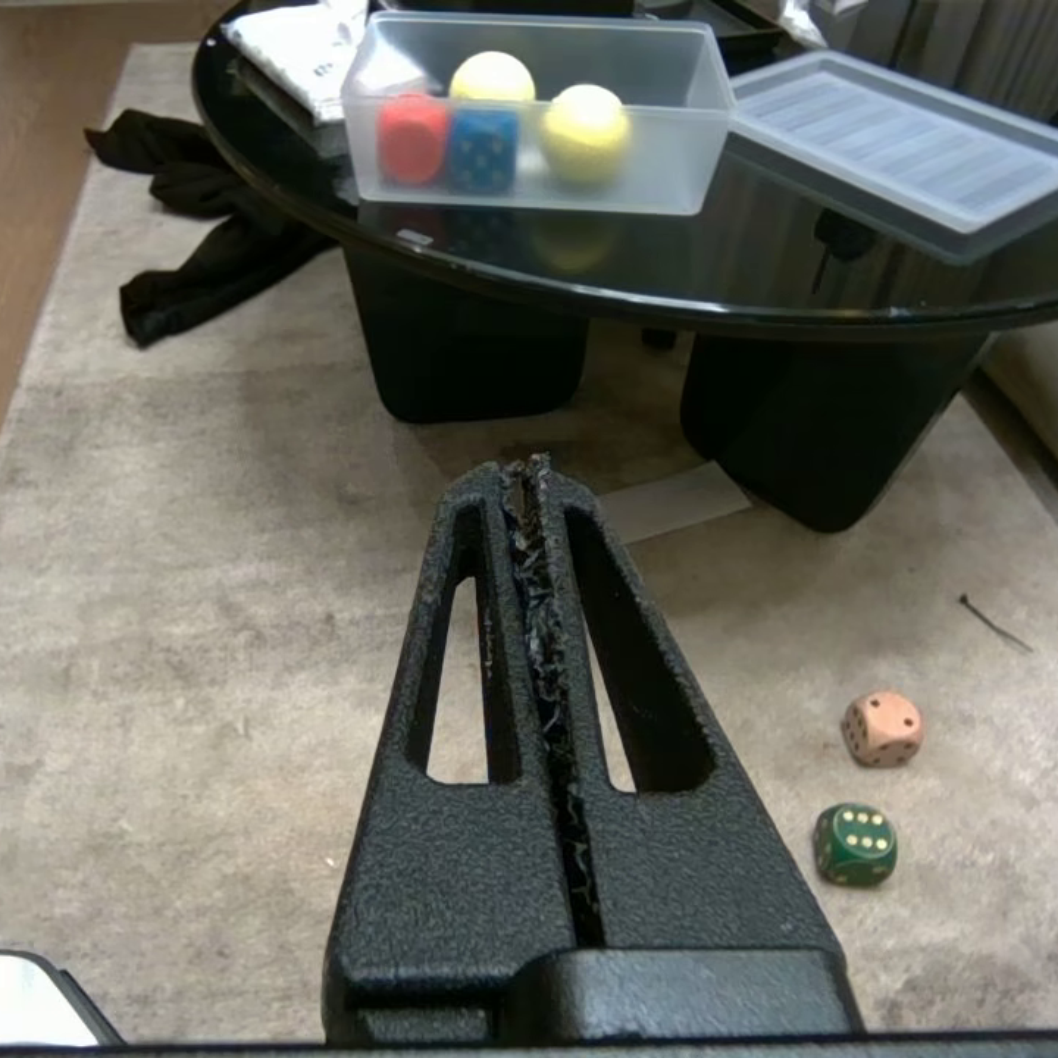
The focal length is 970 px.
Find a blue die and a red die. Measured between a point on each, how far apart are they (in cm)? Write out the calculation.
Blue die: pixel (484, 146), depth ≈ 62.7 cm
Red die: pixel (412, 137), depth ≈ 62.9 cm
Offset across the image ≈ 4.7 cm
Depth offset = 62.9 - 62.7 = 0.2 cm
Straight-line distance = √(offset across the image² + depth offset²) = √(4.7² + 0.2²) = 4.7 cm
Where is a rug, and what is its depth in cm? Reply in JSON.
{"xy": [216, 707], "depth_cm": 86.1}
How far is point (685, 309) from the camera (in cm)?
57.4
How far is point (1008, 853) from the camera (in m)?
0.765
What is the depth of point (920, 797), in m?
0.799
